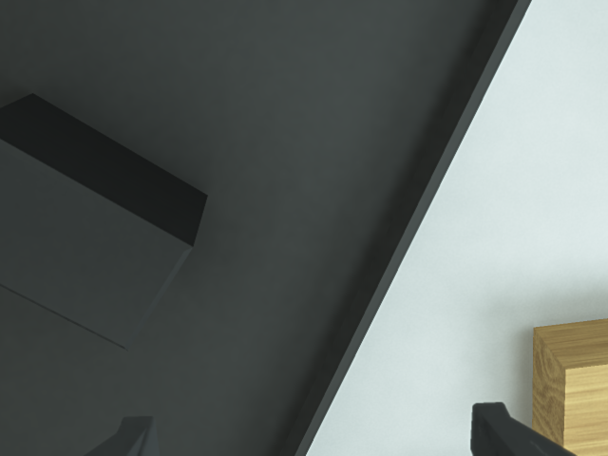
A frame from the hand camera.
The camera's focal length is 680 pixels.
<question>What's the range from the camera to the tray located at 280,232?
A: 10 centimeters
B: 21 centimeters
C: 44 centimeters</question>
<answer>B</answer>
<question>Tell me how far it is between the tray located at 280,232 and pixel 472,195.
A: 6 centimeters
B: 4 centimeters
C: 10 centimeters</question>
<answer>A</answer>
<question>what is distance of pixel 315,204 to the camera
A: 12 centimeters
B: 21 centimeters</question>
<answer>B</answer>
